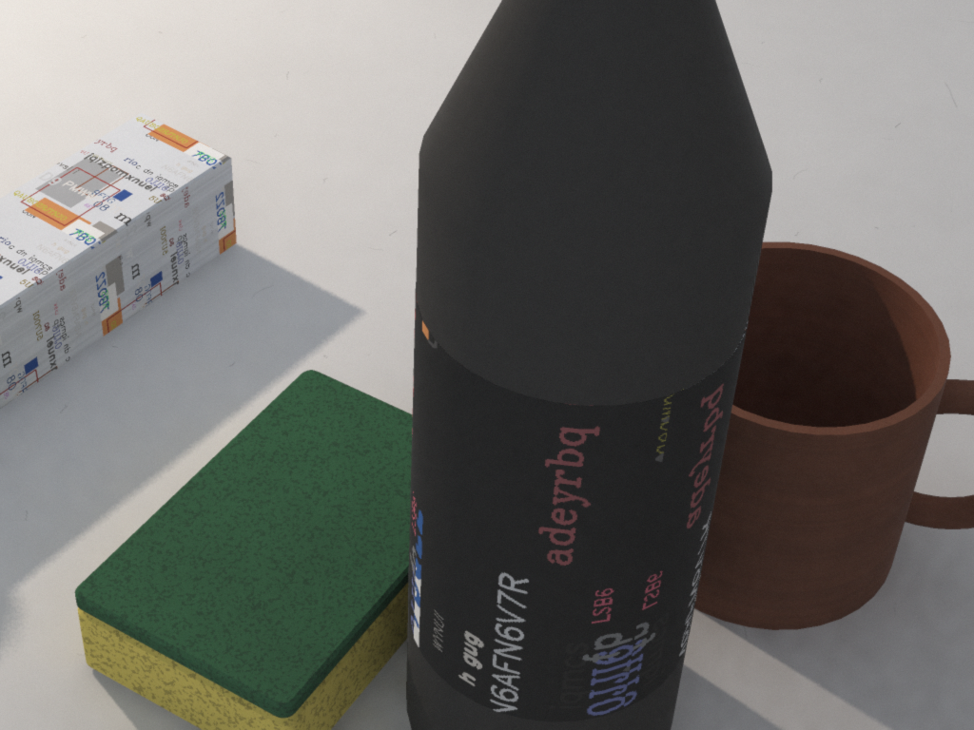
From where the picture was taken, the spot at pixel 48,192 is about 60.8 centimetres away.
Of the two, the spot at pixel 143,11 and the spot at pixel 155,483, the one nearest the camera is the spot at pixel 155,483.
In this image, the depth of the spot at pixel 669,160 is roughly 35.0 centimetres.
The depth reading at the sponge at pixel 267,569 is 49.6 centimetres.
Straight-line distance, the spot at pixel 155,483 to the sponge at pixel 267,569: 8.2 centimetres.
